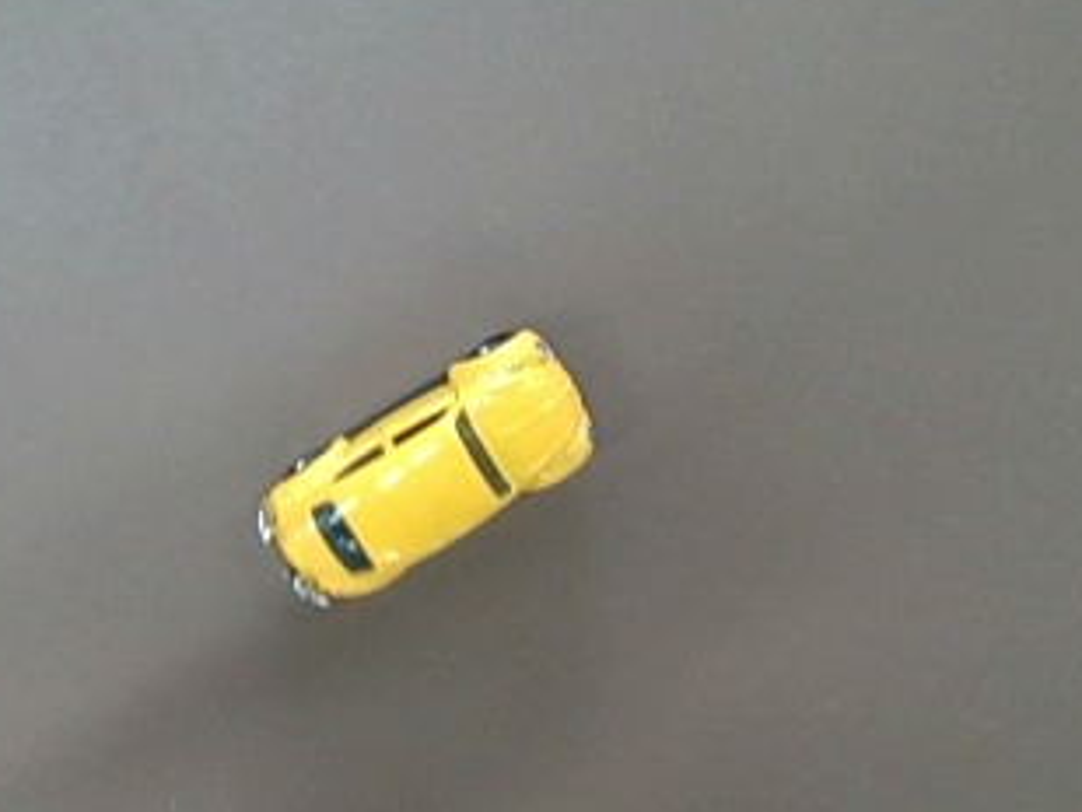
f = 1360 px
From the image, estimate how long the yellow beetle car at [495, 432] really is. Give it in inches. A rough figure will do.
4 in.

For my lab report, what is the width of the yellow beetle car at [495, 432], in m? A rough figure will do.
0.05 m.

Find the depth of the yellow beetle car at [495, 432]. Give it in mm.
421 mm.

